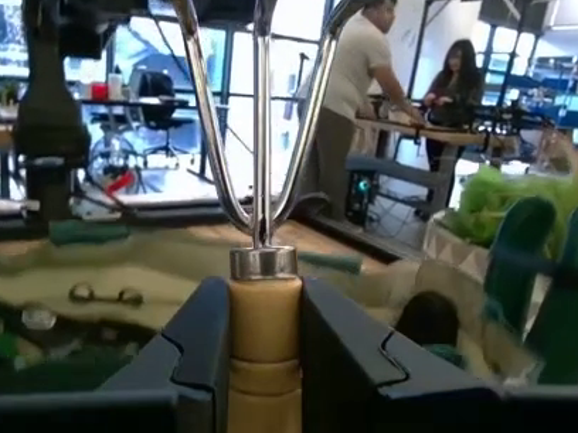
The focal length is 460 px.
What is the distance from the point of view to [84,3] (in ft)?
0.834

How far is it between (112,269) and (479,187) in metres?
0.262

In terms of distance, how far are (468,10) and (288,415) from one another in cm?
462.7

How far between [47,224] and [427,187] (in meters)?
3.110

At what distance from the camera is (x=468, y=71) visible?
3.405m

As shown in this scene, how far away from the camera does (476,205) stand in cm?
33.3

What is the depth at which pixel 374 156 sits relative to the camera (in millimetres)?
3471

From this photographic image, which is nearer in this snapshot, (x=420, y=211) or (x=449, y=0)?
(x=420, y=211)

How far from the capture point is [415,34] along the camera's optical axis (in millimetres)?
4143

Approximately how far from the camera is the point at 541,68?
439.0cm

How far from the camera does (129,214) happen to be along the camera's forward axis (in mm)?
591

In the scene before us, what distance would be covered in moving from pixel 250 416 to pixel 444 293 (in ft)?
0.341

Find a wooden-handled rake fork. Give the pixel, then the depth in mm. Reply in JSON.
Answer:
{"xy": [259, 239], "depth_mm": 100}

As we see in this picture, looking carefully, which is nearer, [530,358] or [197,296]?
[197,296]

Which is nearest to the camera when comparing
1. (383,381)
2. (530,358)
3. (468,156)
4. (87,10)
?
(383,381)

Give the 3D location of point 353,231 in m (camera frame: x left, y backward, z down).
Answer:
(-0.088, -0.672, 0.021)

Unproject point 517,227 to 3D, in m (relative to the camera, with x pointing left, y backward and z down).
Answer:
(-0.078, -0.169, 0.004)

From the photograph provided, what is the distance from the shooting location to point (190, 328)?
7.5 cm
